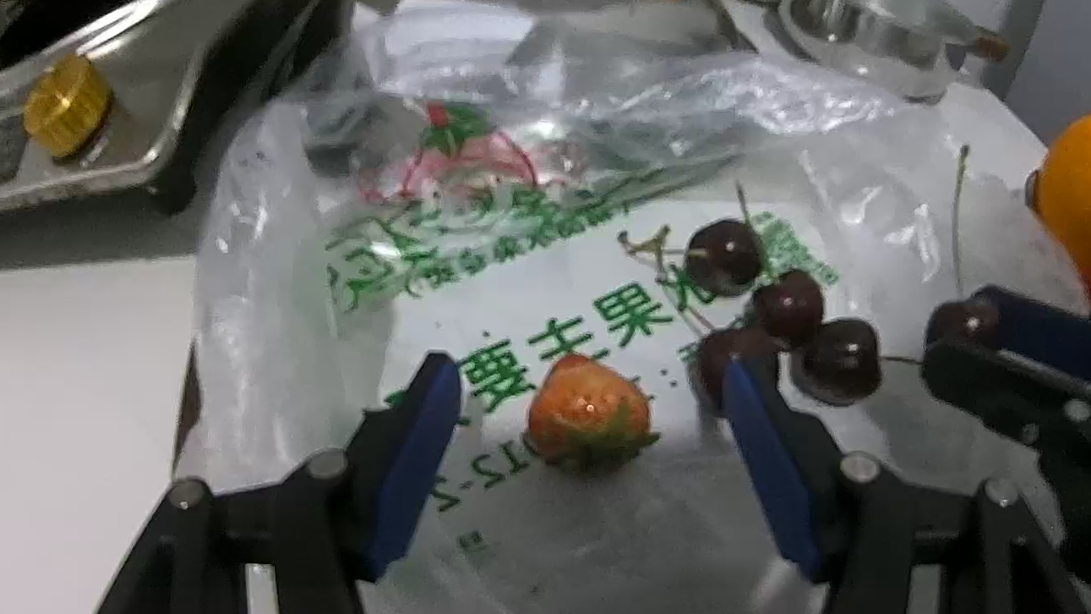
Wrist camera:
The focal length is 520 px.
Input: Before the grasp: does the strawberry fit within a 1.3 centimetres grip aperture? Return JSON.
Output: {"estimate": false}
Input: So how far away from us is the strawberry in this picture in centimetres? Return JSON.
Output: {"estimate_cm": 12.2}
